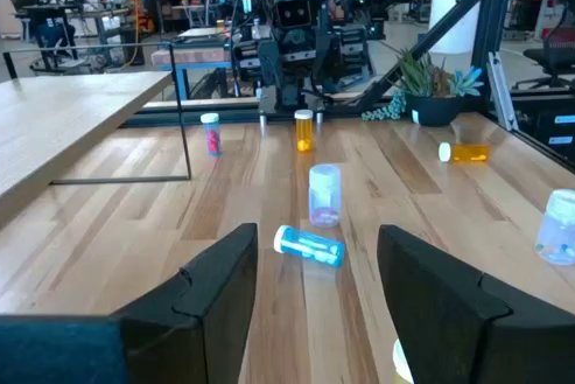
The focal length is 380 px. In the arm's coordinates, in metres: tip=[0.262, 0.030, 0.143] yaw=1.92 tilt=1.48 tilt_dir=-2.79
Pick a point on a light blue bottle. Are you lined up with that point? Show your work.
Light blue bottle: at (296, 243)
Going straight down, the gripper lands: below the image
Error right in the image ≈ -0.013 m
Error up in the image ≈ 0.205 m
Image right, in the arm's axes = (cos(yaw), sin(yaw)) = (cos(1.92), sin(1.92)) = (-0.342, 0.940)
Image up, in the arm's axes = (-sin(yaw), cos(yaw)) = (-0.940, -0.342)
Move = error right * image right + error up * image up = -0.013 * (-0.342, 0.940) + 0.205 * (-0.940, -0.342) = (-0.188, -0.082) m
Goal = tip + move = (0.262, 0.030) + (-0.188, -0.082) = (0.074, -0.052) m
Distance to move = sqrt((-0.188)^2 + (-0.082)^2) = 0.205 m
Lined up (within 0.02 m)? 0.205 >= 0.02, so no
